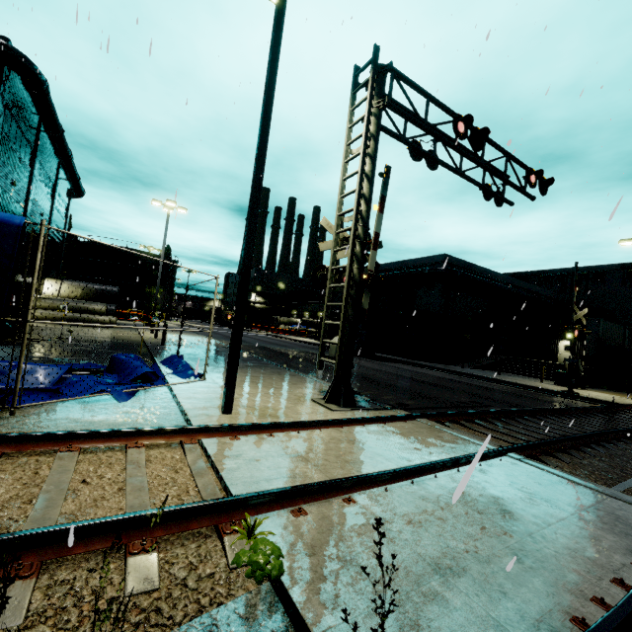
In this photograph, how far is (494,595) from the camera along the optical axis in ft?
7.99

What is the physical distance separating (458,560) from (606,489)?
368 centimetres

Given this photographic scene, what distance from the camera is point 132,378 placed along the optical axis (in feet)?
27.0

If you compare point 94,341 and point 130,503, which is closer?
point 130,503

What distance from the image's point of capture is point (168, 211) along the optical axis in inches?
944

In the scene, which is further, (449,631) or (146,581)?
(146,581)

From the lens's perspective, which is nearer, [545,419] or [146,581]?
[146,581]

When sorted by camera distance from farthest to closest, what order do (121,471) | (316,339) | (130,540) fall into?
(316,339)
(121,471)
(130,540)

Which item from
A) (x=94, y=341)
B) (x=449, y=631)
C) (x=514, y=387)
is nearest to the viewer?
(x=449, y=631)

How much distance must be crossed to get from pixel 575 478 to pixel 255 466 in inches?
198

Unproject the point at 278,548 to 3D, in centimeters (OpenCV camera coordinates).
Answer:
(-29, 182, 247)

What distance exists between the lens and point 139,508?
3053mm

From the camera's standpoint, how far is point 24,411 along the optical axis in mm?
5426

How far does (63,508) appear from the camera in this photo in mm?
2941

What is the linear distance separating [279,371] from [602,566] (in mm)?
10497

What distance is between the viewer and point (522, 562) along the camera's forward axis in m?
2.87

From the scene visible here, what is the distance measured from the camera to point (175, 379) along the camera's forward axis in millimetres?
8750

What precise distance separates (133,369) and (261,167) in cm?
590

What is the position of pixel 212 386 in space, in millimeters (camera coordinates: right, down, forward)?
(-2766, 1892, 8469)

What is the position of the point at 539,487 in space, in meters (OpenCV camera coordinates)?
(3.23, 2.48, 4.57)

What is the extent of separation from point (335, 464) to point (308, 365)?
13.6 m

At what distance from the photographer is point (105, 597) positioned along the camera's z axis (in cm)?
211

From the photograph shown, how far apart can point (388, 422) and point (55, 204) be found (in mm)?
38248
